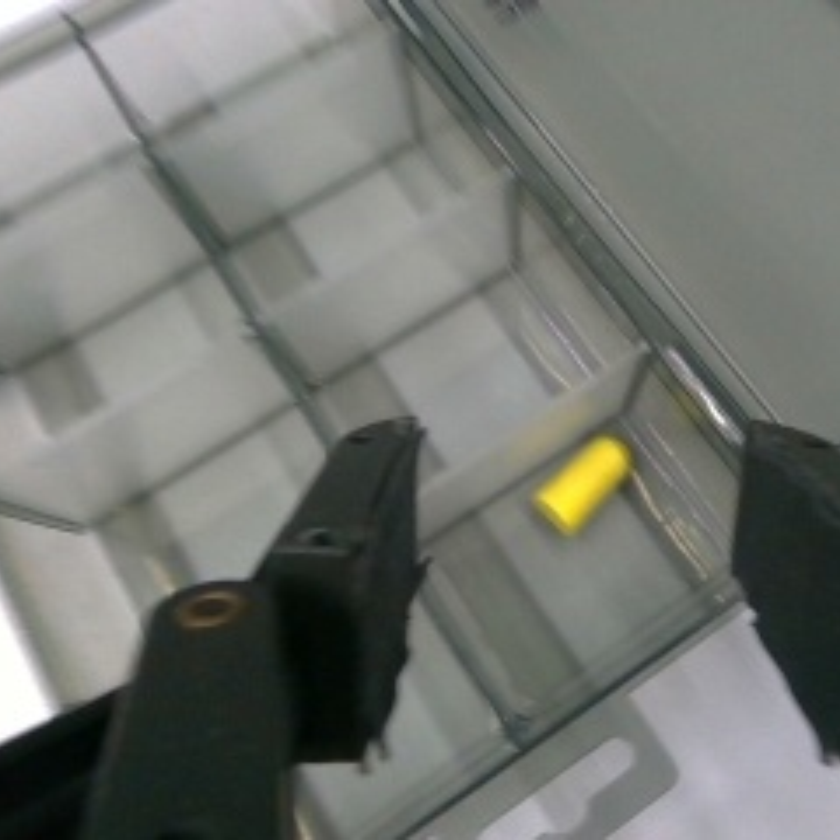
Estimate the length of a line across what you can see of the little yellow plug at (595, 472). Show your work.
Real size ≈ 2.4 cm
Edge pixels: (548, 520), (622, 446)
Size in the image = √((622 − 548)² + (520 − 446)²) = 105 px
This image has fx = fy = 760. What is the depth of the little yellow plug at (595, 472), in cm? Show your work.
Depth = focal length × real size ÷ size in the image = 760 × 2.4 ÷ 105 = 17.4 cm
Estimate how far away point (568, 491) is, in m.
0.172
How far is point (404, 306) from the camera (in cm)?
18.3
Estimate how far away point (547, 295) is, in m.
0.196
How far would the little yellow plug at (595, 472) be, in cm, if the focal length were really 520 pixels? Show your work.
Depth = focal length × real size ÷ size in the image = 520 × 2.4 ÷ 105 = 11.9 cm
